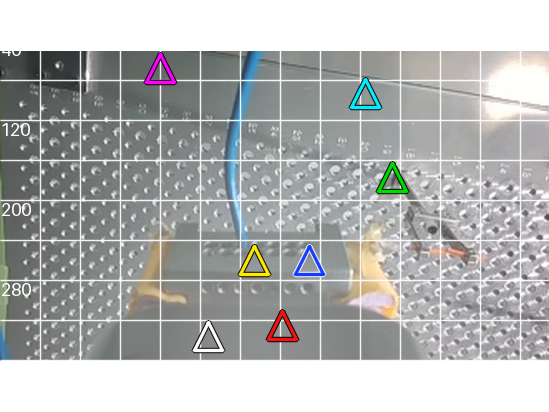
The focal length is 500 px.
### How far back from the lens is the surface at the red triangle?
It's roughly 8.4 cm from the lens.

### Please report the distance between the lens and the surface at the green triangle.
45.0 cm, roughly.

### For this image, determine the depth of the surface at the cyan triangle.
It's roughly 42.8 cm from the lens.

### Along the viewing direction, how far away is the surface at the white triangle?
8.1 cm or so.

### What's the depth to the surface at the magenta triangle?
About 43.3 cm.

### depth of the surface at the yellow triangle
Estimated at 11.7 cm.

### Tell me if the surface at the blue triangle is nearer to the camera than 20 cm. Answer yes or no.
yes

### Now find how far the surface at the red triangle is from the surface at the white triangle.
It comes to 1.3 cm.

